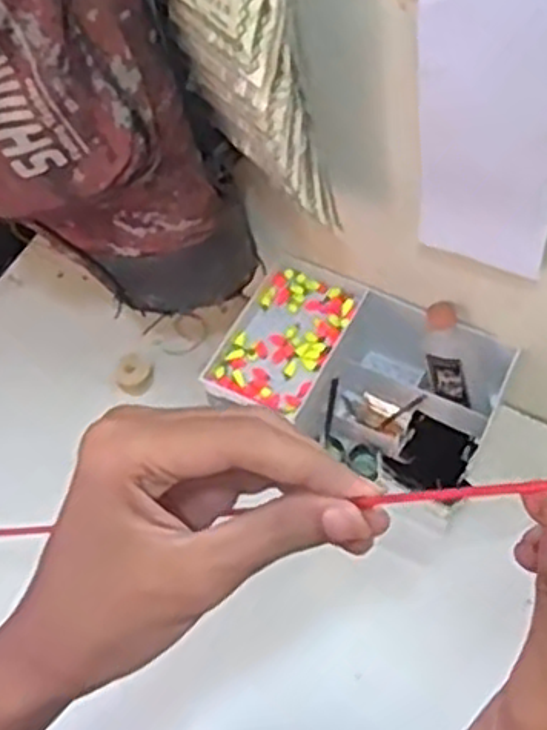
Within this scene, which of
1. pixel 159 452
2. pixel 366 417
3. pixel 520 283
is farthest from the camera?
pixel 366 417

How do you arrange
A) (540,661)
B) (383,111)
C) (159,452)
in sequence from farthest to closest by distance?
(383,111), (159,452), (540,661)

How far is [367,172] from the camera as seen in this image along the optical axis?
663mm

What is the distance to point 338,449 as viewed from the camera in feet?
2.647

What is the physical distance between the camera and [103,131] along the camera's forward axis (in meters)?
0.590

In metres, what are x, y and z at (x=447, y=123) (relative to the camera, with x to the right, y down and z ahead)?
(0.110, -0.153, 0.562)

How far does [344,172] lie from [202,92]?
0.393 ft

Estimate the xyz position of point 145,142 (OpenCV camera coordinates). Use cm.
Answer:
(-8.2, -14.4, 59.4)

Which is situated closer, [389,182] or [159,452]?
[159,452]

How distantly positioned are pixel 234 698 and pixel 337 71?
474mm

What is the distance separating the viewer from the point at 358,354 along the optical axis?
0.847m

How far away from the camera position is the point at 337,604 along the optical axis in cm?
73.4

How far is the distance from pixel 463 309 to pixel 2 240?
1.573 feet

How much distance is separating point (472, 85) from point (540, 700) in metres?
0.383

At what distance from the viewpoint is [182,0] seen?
532mm

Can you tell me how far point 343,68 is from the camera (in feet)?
1.912

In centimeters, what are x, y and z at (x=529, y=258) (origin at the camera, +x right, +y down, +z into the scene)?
(18.0, -7.5, 62.7)

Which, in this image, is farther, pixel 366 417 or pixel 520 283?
pixel 366 417

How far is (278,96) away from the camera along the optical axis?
0.543 m

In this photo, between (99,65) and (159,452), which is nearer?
(159,452)

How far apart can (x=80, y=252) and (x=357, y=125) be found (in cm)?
25.0

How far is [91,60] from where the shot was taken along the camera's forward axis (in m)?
0.548

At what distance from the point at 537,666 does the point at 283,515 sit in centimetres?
9.7
